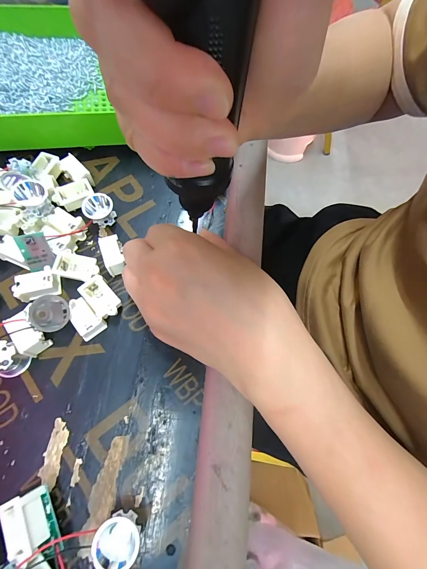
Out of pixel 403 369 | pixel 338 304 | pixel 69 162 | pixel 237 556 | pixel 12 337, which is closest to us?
pixel 237 556

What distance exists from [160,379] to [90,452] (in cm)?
5.7

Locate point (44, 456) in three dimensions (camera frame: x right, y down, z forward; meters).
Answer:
(-0.101, 0.103, 0.161)

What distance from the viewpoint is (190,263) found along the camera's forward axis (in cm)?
13.9

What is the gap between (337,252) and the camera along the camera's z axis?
0.292 meters

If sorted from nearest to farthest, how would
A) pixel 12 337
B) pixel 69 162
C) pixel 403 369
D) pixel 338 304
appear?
pixel 12 337
pixel 403 369
pixel 69 162
pixel 338 304

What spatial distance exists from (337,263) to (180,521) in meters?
0.257

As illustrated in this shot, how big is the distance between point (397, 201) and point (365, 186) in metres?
0.159

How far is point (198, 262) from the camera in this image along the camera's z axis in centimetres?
14.0

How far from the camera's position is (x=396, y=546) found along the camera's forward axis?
0.150 meters

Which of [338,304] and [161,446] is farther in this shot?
[338,304]

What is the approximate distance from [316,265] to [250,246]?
106 millimetres

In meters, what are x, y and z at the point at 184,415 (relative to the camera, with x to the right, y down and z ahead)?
(-0.019, 0.086, 0.175)

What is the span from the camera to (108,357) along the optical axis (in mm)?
184

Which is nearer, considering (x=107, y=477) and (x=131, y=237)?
(x=107, y=477)

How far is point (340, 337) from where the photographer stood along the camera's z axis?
0.266 meters

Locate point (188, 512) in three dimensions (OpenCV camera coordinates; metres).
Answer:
(-0.015, 0.135, 0.158)

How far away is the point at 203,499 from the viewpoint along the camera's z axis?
0.154 meters

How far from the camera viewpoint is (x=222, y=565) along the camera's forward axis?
5.55 inches

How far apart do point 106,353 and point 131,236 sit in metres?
0.094

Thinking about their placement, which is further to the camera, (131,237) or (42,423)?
(131,237)

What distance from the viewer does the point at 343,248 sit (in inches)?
11.66

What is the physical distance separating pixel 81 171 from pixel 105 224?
0.045 metres
